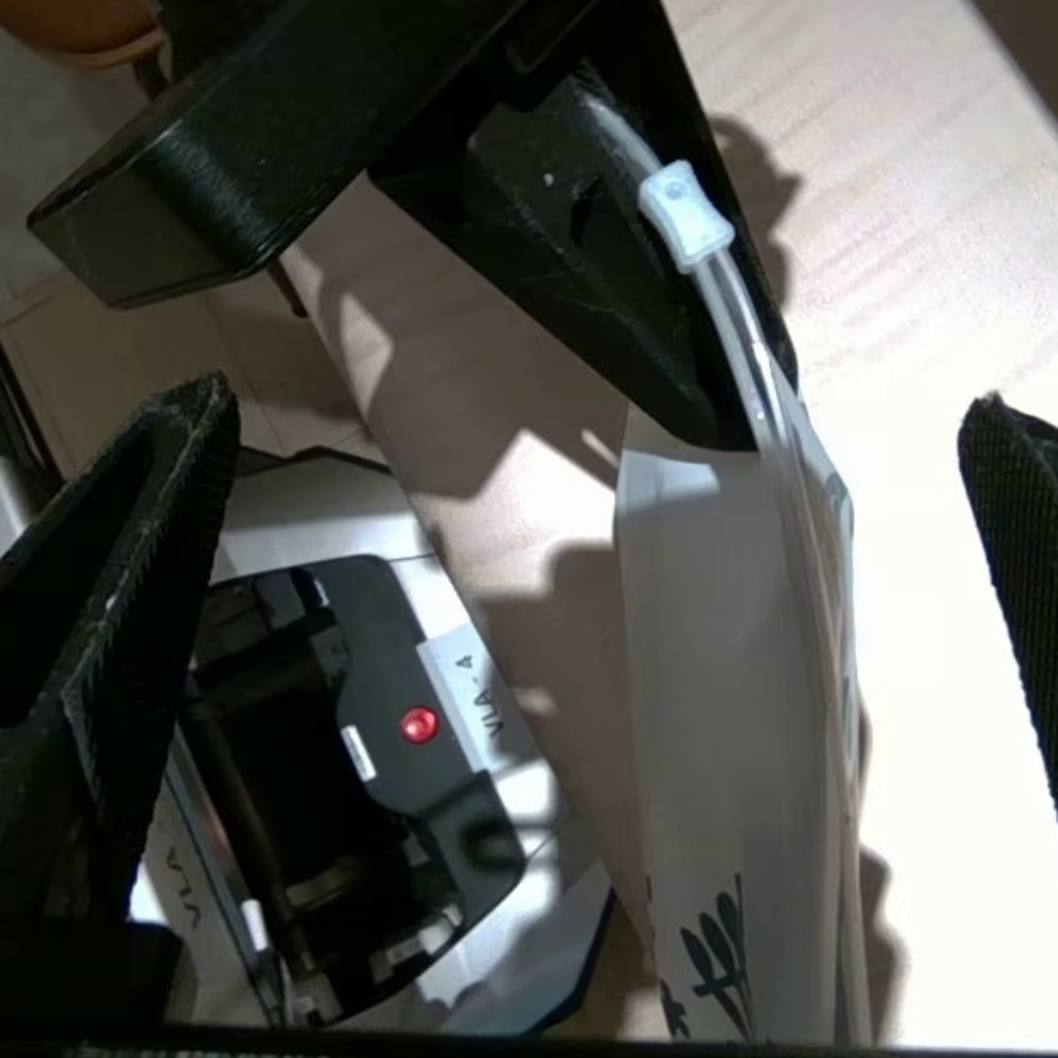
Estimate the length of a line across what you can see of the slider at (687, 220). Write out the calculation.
Physical size ≈ 1.4 cm
Endpoints: (658, 172), (710, 256)
Size in pixels = sqrt((710 - 658)^2 + (256 - 172)^2) = 99 px
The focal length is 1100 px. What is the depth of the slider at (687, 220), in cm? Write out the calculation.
Depth = focal length * physical size / size in pixels = 1100 * 1.4 / 99 = 15.6 cm
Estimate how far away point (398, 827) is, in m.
0.81
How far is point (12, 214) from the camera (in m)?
1.24
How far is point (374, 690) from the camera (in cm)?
82.2
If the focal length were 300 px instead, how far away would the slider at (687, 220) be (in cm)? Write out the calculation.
Depth = focal length * physical size / size in pixels = 300 * 1.4 / 99 = 4.2 cm
